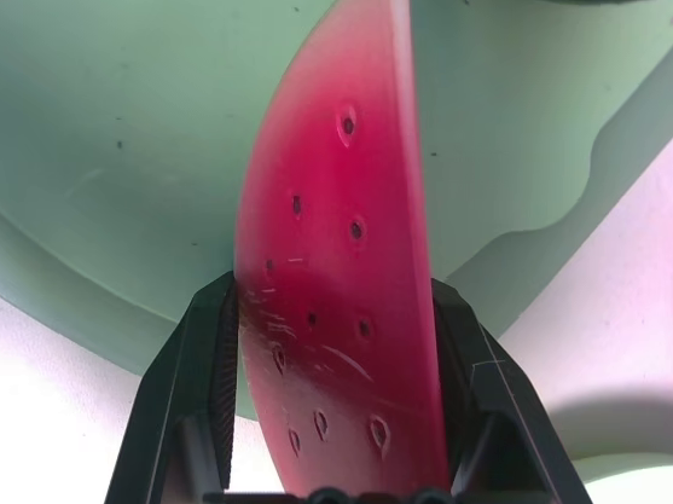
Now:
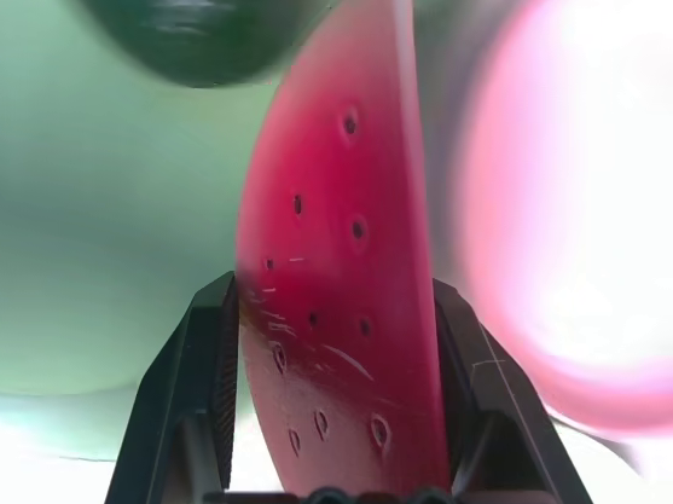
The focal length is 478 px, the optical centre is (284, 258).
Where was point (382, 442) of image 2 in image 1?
on the gripper
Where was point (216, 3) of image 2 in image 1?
out of view
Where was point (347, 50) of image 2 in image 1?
moved
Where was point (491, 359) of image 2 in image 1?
on the gripper
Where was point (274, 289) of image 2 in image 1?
on the gripper
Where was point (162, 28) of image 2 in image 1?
out of view
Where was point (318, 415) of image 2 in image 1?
on the gripper
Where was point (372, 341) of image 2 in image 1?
on the gripper
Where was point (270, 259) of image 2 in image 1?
on the gripper
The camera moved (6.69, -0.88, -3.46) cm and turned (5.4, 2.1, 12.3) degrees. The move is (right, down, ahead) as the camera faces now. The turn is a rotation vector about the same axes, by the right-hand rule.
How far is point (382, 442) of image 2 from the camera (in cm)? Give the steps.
Match in image 1: it moves with the camera, so can't triangulate
Depth ≈ 8.4 cm
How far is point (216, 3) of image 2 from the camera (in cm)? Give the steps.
Match in image 1: out of view, so can't triangulate
Depth ≈ 15.7 cm
